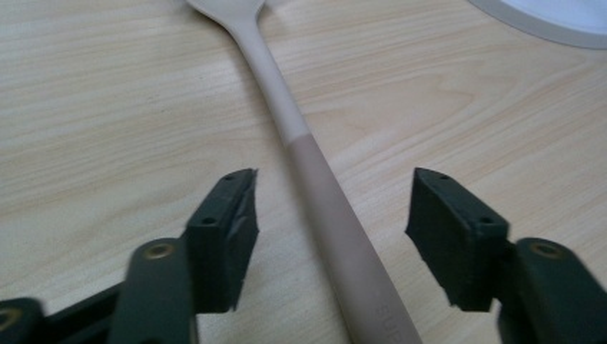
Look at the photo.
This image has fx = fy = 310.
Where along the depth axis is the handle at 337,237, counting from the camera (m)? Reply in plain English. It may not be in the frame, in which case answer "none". From where the picture was taken, the handle at 337,237 is about 0.122 m away.
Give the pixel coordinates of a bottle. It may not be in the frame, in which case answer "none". none
